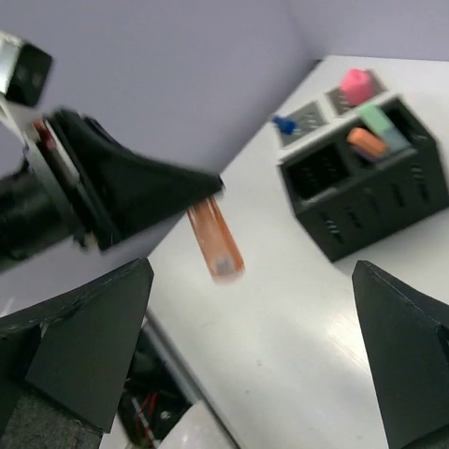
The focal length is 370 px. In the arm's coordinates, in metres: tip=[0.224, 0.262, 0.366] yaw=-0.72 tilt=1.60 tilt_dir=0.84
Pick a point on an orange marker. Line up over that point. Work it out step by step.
Orange marker: pixel (367, 142)
Spot straight below the gripper: (429, 437)
Gap right in the picture ≈ 0.036 m (as if seen from straight overhead; perspective puts the point's pixel left of the landing spot)
Gap up in the picture ≈ 0.307 m
Picture right, in the arm's axes = (cos(yaw), sin(yaw)) = (cos(-0.72), sin(-0.72)) = (0.752, -0.659)
Picture up, in the arm's axes = (-sin(yaw), cos(yaw)) = (0.659, 0.752)
Move = gap right · picture right + gap up · picture up = 0.036 · (0.752, -0.659) + 0.307 · (0.659, 0.752) = (0.229, 0.207) m
New position = tip + move = (0.224, 0.262) + (0.229, 0.207) = (0.453, 0.469) m
Length of the move = √(0.229² + 0.207²) = 0.309 m
Already lined up (within 0.02 m)? 0.309 ≥ 0.02, so no
